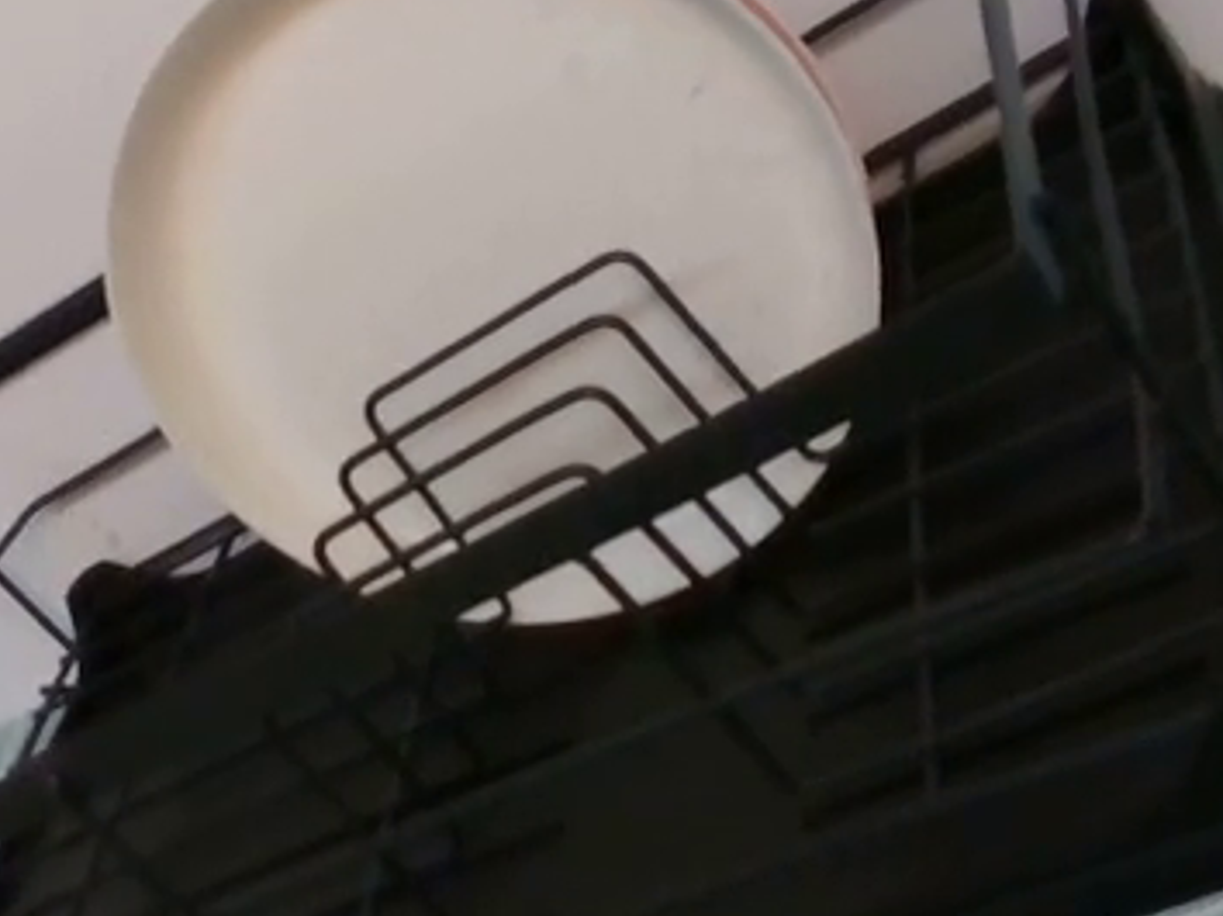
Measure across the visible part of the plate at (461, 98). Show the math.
Actual size ≈ 18.8 cm
Edge pixels: (138, 365), (785, 35)
Size in the image = √((785 - 138)² + (365 - 35)²) = 726 px
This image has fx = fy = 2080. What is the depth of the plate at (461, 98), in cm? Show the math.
Depth = focal length · actual size / size in the image = 2080 · 18.8 / 726 = 53.9 cm
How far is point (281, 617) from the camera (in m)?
0.650
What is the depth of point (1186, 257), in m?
0.426
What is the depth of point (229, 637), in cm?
66.3
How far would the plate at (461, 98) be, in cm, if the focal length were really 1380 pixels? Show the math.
Depth = focal length · actual size / size in the image = 1380 · 18.8 / 726 = 35.7 cm
